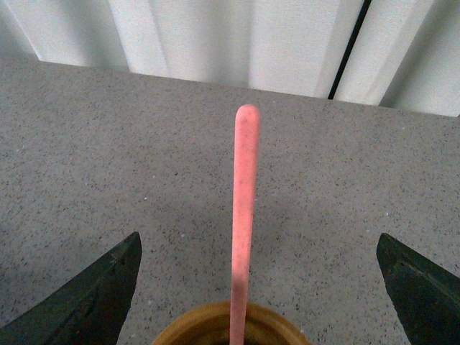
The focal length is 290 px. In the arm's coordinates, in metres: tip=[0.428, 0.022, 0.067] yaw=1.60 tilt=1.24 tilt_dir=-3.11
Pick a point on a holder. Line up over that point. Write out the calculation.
Holder: pixel (189, 327)
Where the gripper would land: (252, 240)
Offset right in the image ~ -0.025 m
Offset up in the image ~ -0.020 m
Image right, in the arm's axes = (cos(yaw), sin(yaw)) = (cos(1.60), sin(1.60)) = (-0.029, 1.000)
Image up, in the arm's axes = (-sin(yaw), cos(yaw)) = (-1.000, -0.029)
Move = offset right * image right + offset up * image up = -0.025 * (-0.029, 1.000) + (-0.020) * (-1.000, -0.029) = (0.021, -0.024) m
Target = tip + move = (0.428, 0.022) + (0.021, -0.024) = (0.449, -0.002) m
Distance to move = sqrt(0.021**2 + (-0.024)**2) = 0.032 m
Lined up to begin with (within 0.02 m)? 0.032 >= 0.02, so no
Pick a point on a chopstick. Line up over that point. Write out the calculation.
Chopstick: pixel (244, 215)
Where the gripper would land: (252, 240)
Offset right in the image ~ -0.004 m
Offset up in the image ~ 0.001 m
Image right, in the arm's axes = (cos(yaw), sin(yaw)) = (cos(1.60), sin(1.60)) = (-0.029, 1.000)
Image up, in the arm's axes = (-sin(yaw), cos(yaw)) = (-1.000, -0.029)
Move = offset right * image right + offset up * image up = -0.004 * (-0.029, 1.000) + 0.001 * (-1.000, -0.029) = (-0.001, -0.004) m
Target = tip + move = (0.428, 0.022) + (-0.001, -0.004) = (0.427, 0.018) m
Distance to move = sqrt((-0.001)**2 + (-0.004)**2) = 0.004 m
Lined up to begin with (within 0.02 m)? 0.004 < 0.02, so yes
